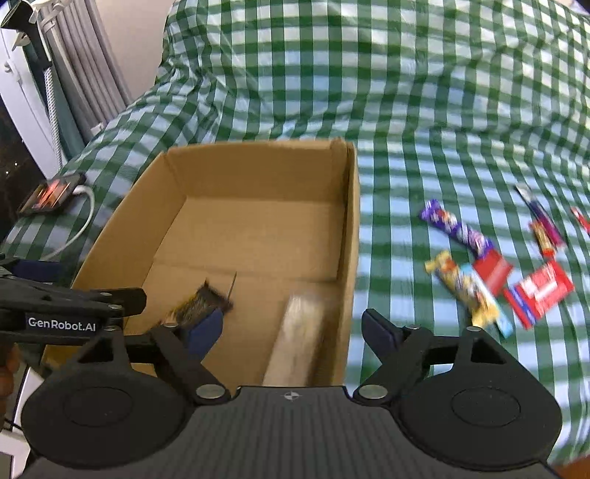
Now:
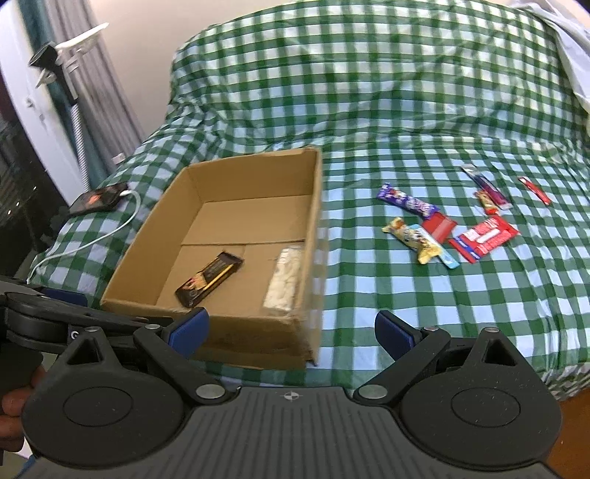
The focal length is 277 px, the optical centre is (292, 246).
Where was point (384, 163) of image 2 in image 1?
[424, 165]
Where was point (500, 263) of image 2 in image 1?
[554, 330]
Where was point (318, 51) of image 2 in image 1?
[351, 13]
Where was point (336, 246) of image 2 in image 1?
[363, 285]
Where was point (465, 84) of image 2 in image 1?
[524, 85]
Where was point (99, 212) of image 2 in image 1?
[47, 215]
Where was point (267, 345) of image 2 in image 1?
hidden
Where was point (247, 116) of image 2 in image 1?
[253, 85]
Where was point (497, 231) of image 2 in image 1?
[555, 284]
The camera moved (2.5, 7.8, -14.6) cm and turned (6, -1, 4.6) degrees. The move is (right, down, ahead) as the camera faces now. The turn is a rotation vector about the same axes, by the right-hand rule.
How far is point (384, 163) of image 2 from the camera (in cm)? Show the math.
Same point in image 1: (424, 165)
Lens distortion: too large to triangulate
Depth by eye ≈ 61.8 cm
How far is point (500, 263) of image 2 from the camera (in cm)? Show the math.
Same point in image 1: (554, 330)
Lens distortion: too large to triangulate
Depth by eye ≈ 35.9 cm
